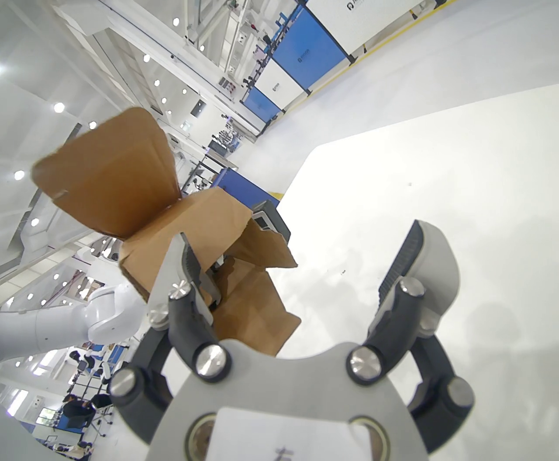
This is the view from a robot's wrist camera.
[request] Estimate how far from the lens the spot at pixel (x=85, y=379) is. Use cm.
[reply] 351.8 cm
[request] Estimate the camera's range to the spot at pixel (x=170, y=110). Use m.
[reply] 5.507 m
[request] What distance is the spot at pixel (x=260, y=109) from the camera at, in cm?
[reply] 524.1 cm
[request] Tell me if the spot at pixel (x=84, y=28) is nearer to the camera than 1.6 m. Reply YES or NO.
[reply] NO
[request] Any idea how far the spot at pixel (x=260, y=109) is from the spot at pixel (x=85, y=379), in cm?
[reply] 682.9 cm
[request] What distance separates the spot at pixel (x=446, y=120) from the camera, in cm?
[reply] 40.0 cm
